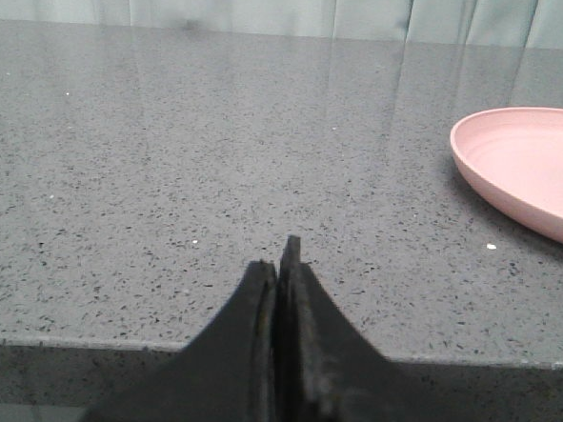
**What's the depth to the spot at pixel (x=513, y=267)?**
240 millimeters.

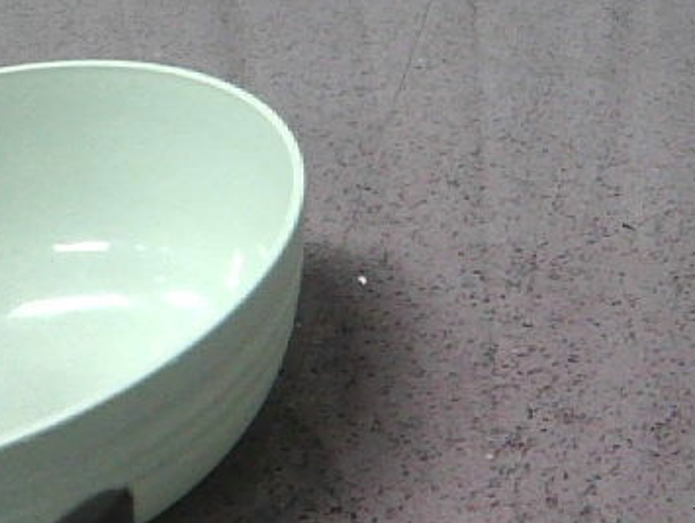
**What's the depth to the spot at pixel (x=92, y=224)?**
391 millimeters.

